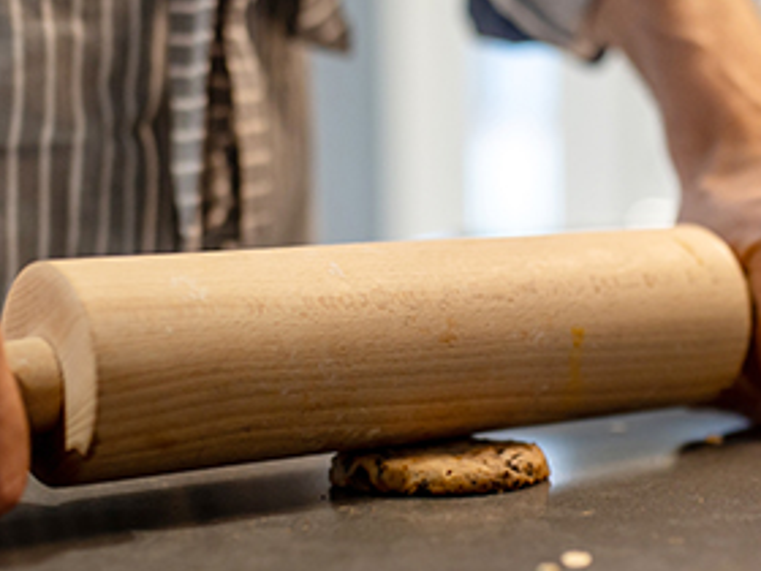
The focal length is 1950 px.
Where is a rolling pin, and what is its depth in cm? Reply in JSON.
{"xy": [362, 346], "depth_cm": 61.6}
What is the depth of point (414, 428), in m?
0.637
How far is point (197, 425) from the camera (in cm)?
59.6
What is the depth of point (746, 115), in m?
0.822
